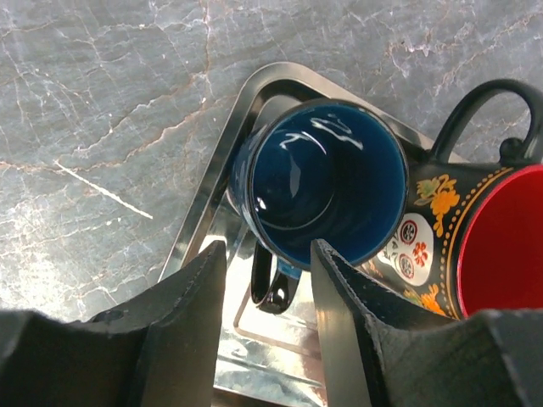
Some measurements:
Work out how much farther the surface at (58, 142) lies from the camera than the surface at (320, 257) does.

about 10.7 cm

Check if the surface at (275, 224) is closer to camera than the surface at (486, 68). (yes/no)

yes

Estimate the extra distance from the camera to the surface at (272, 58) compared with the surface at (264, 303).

about 5.8 cm

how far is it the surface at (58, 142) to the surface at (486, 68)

about 33.1 cm

